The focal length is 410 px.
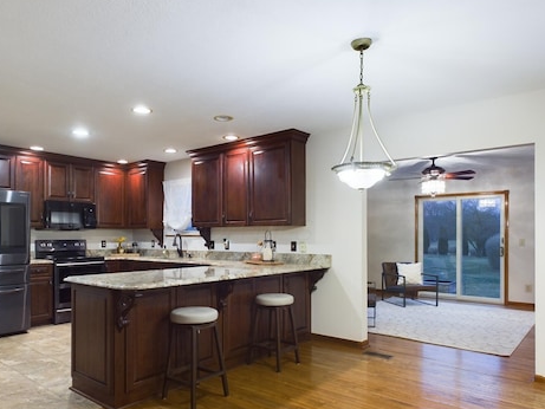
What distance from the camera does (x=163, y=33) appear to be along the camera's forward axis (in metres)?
2.40

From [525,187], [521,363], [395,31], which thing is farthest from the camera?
[525,187]

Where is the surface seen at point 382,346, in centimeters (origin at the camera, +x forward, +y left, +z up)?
(452, -119, -157)

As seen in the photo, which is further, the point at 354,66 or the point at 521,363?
the point at 521,363

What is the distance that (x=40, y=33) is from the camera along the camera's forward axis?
2.33 metres

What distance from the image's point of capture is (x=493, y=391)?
3277 millimetres

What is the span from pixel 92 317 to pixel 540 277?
3.62 meters

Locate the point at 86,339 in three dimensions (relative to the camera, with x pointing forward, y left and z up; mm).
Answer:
(2929, 1404, -1023)

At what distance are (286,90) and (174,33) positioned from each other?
1.19 meters

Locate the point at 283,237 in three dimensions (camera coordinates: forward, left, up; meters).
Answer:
(5.06, -0.12, -0.41)

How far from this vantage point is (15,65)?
2733 millimetres

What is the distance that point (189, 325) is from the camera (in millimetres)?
2876

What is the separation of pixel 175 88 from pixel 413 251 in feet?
21.1

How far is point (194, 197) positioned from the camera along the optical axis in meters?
5.45

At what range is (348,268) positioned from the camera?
452cm

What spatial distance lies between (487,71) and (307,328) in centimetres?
307

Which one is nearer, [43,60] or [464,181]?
[43,60]

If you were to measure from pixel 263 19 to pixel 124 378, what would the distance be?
248 cm

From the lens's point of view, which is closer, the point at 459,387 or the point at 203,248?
the point at 459,387

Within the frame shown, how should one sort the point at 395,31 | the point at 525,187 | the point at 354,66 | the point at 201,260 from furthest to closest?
the point at 525,187
the point at 201,260
the point at 354,66
the point at 395,31

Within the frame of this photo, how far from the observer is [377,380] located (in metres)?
3.46

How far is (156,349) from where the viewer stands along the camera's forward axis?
2982mm

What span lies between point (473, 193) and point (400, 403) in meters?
5.71
